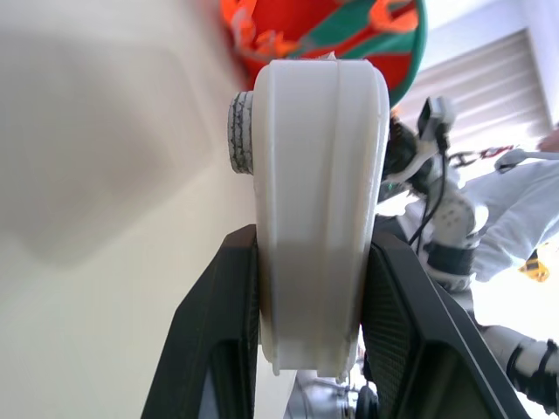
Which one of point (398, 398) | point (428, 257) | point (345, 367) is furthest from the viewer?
point (428, 257)

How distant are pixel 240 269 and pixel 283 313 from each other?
1.9cm

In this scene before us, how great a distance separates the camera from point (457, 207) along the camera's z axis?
378 mm

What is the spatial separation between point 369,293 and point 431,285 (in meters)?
0.014

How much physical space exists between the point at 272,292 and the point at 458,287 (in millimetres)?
410

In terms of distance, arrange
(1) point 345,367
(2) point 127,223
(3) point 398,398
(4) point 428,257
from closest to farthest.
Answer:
(3) point 398,398
(1) point 345,367
(2) point 127,223
(4) point 428,257

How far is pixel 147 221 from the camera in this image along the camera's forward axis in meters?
0.163

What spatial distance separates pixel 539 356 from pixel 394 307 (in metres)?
0.418

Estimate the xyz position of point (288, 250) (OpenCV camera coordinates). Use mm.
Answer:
(2, 8, 73)

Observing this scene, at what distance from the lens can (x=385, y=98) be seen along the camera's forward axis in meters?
0.068

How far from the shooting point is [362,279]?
0.076 metres

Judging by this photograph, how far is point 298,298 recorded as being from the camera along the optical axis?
0.078m

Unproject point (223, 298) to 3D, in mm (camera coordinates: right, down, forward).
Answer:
(-10, 16, 64)

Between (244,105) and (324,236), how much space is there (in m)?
0.035

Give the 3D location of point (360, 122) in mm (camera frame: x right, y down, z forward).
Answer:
(16, -17, 67)

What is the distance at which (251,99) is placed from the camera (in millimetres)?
79

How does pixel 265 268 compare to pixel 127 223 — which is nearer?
pixel 265 268

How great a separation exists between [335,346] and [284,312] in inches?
0.62

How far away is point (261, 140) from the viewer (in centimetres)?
6.9

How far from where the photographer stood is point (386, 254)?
2.85 inches

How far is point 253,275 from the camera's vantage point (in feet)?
0.230

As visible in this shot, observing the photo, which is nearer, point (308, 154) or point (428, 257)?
point (308, 154)

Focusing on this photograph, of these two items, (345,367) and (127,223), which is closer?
(345,367)
